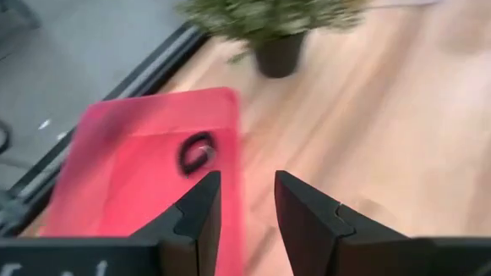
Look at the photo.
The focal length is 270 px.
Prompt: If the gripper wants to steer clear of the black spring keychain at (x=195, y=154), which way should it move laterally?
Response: right

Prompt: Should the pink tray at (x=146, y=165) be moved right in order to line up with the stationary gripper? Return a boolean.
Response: true

